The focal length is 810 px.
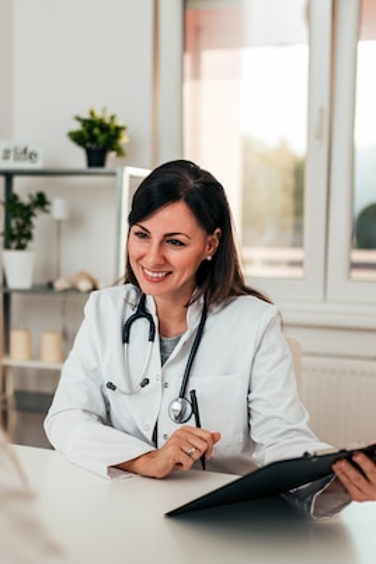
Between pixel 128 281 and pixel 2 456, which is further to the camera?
pixel 128 281

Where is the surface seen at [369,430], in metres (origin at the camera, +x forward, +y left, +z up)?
(2.88, -0.64, -0.52)

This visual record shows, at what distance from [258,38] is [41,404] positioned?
1.66m

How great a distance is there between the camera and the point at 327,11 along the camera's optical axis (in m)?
2.94

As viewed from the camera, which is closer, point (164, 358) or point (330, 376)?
point (164, 358)

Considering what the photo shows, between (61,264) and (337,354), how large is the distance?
47.1 inches

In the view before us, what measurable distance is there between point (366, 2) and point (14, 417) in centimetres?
213

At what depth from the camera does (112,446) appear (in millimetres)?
1491

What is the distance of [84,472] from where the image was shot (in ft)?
4.80

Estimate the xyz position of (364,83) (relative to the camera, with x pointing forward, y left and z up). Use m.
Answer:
(3.04, -0.65, 0.73)

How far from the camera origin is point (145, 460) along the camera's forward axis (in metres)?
1.45

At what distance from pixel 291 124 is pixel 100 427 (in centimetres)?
189

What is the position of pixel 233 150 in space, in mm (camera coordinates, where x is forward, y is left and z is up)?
(3221, -179, 517)

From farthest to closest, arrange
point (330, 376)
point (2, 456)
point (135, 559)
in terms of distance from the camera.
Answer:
1. point (330, 376)
2. point (135, 559)
3. point (2, 456)

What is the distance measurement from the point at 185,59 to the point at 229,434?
193 cm

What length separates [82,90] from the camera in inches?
130

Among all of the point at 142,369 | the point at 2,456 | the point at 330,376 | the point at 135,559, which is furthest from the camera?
the point at 330,376

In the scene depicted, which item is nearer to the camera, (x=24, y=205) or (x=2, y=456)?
(x=2, y=456)

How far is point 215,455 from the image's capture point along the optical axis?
5.69 ft

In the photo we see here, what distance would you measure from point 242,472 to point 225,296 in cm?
39

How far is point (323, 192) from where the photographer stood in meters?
3.04

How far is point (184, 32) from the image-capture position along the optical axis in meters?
3.21

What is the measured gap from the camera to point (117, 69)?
323cm
